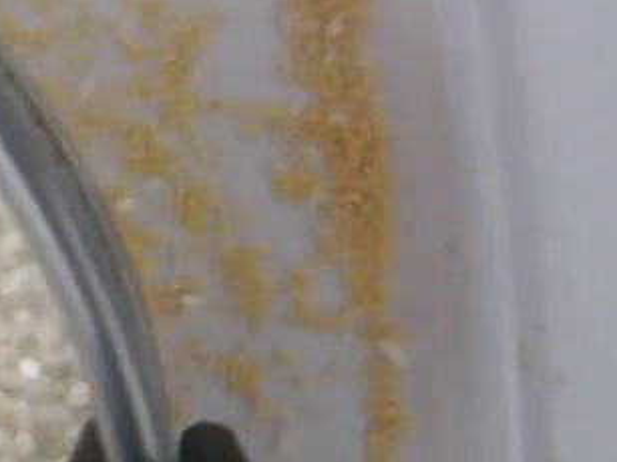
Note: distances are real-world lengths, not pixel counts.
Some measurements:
[request] I want to know how far the point at (615, 21) is from the point at (386, 71).
[reply] Best guess: 0.036 metres.
[request] distance from camera to the point at (559, 155)?
[reply] Looks like 0.167 metres.
[request] Given 0.08 metres, is the point at (386, 71) nearer the camera than that?
[reply] No.
[request] Estimate the camera's range to the point at (569, 426).
[reply] It's roughly 0.169 metres from the lens.
[request] Say the depth of the point at (404, 205).
[reply] The depth is 0.166 metres.
